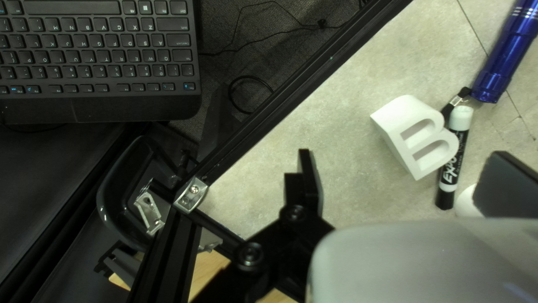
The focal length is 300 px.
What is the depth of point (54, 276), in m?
0.525
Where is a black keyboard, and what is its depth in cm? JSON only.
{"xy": [95, 65], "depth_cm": 40.7}
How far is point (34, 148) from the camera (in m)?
0.573
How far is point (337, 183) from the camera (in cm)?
32.1
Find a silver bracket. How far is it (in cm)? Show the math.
Position in the image: (192, 195)
Endpoints: (181, 210), (201, 181)
Size in the image = sqrt((201 - 181)^2 + (210 - 181)^2) = 35 px
Real size ≈ 3.7 cm
Depth = focal length * real size / size in the image = 300 * 3.7 / 35 = 31.7 cm
